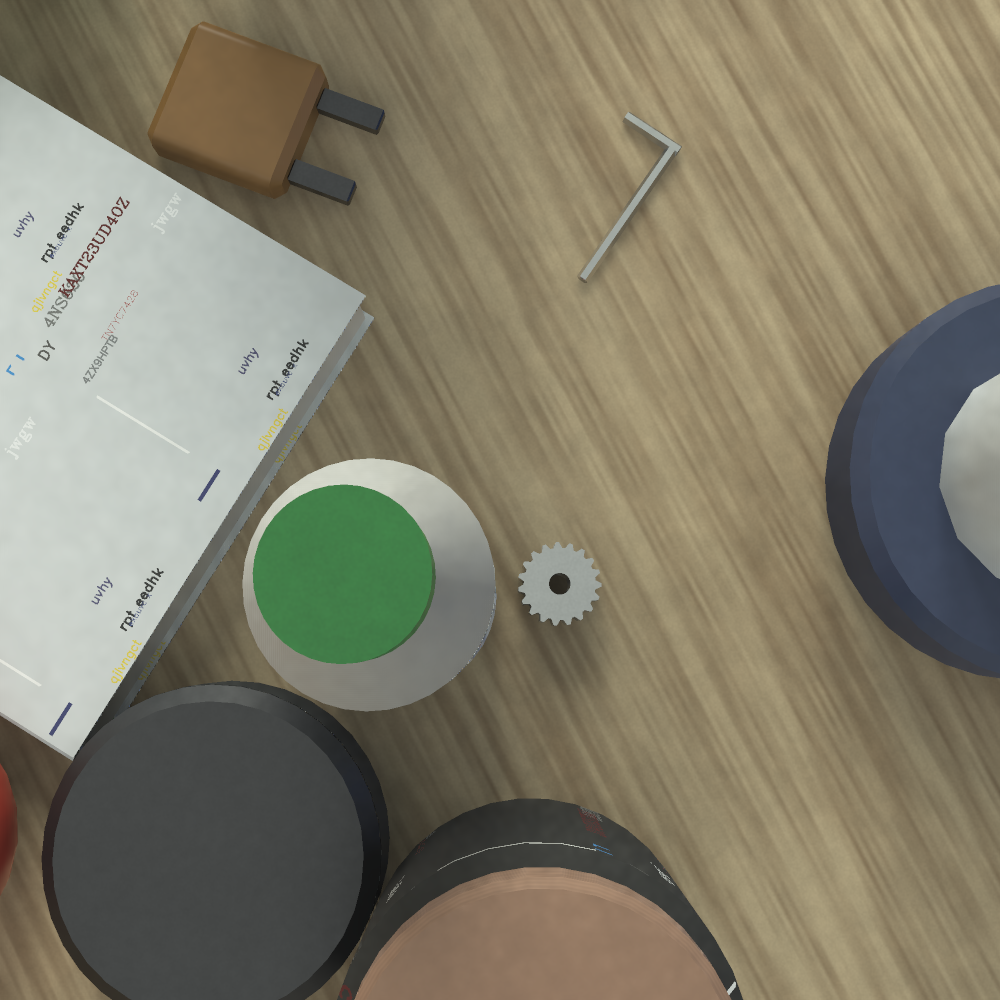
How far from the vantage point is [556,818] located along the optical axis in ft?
1.091

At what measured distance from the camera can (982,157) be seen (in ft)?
1.293

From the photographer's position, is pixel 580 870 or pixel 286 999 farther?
pixel 286 999

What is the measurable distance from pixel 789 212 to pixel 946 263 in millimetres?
47

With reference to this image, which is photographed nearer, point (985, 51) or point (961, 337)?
point (961, 337)

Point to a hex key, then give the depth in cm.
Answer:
(637, 196), 39.0 cm

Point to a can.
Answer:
[215,847]

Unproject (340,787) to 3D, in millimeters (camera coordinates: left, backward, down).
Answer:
(40, -342, 71)

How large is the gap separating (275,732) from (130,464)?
0.080m

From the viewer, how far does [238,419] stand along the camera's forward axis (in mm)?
360

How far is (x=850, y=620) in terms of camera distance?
15.01 inches

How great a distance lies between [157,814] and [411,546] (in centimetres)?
14.9

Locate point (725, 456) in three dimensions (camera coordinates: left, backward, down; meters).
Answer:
(-0.063, -0.386, -0.012)

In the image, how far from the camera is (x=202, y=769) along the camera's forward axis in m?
0.343

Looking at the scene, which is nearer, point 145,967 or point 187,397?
point 145,967

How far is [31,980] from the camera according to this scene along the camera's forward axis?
1.220 ft

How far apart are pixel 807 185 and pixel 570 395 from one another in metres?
0.091

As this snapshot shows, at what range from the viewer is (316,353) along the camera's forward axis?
362 millimetres

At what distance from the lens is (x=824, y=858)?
0.375 meters
